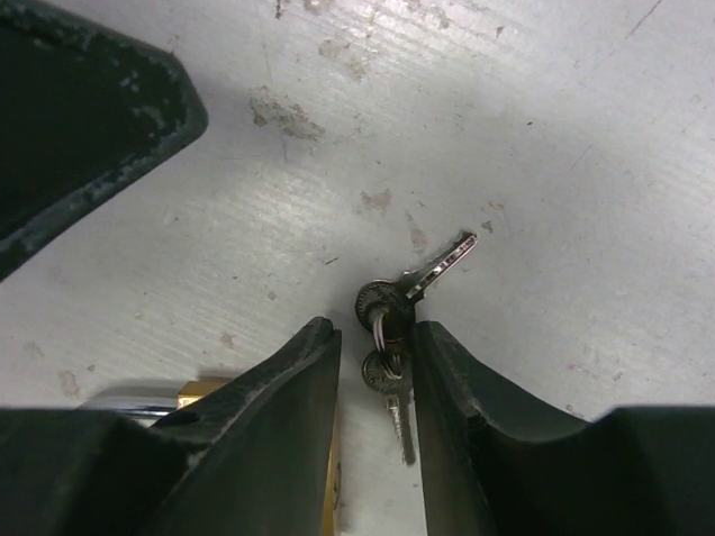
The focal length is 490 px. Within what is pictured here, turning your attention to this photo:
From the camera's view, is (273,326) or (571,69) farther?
(273,326)

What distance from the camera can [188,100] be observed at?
0.075m

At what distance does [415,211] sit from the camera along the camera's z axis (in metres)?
0.141

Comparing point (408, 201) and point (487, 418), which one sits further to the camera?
point (408, 201)

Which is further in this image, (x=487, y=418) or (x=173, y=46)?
(x=173, y=46)

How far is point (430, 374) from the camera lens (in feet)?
0.312

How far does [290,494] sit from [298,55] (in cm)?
10.8

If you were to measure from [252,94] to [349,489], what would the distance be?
13.7 cm

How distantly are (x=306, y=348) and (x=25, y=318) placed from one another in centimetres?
11.7

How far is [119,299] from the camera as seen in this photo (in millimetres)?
163

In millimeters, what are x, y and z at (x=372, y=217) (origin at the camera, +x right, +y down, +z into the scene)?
(5, -15, 143)

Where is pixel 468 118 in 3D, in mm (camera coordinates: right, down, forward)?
(30, -40, 131)

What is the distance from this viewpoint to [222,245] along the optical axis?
0.152 metres

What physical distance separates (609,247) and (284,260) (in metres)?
0.096

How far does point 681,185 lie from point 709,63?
0.103 feet

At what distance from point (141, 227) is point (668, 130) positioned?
15.4cm

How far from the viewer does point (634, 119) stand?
0.125 metres

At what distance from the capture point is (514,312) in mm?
147

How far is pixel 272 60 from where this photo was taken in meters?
0.133

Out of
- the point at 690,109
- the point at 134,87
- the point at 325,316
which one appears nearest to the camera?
the point at 134,87

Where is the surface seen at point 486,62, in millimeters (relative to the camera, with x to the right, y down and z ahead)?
(34, -54, 126)

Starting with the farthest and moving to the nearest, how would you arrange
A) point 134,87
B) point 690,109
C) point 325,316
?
point 325,316 → point 690,109 → point 134,87

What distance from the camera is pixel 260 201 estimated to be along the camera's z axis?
14.6cm
